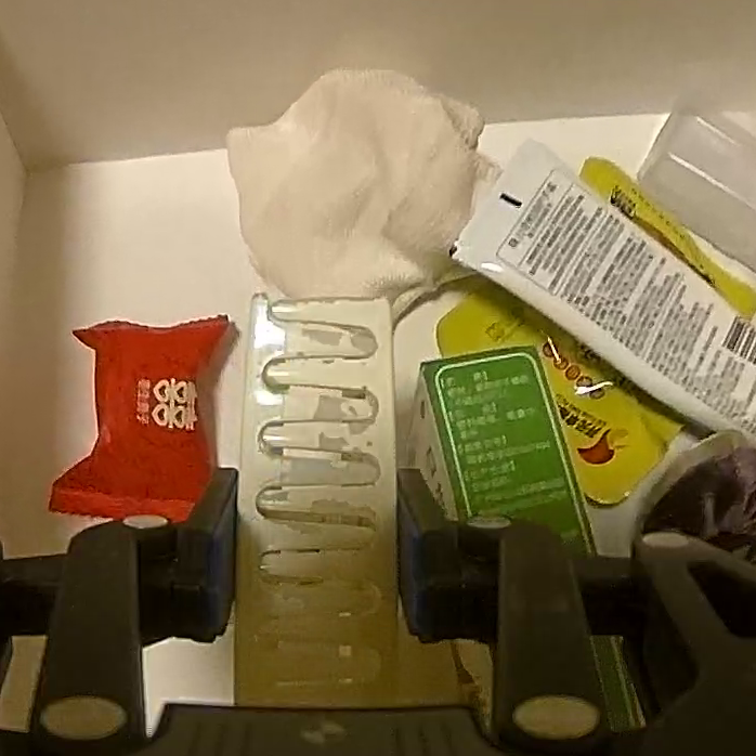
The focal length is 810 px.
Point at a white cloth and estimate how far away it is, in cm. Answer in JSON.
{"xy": [354, 191], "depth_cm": 24.9}
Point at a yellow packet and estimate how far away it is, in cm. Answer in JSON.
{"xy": [603, 440], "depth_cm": 22.8}
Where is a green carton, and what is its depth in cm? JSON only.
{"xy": [495, 440], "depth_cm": 18.1}
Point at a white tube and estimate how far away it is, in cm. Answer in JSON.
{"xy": [647, 299], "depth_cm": 22.7}
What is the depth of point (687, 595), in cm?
7.8
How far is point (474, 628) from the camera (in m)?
0.102
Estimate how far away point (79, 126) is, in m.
0.272
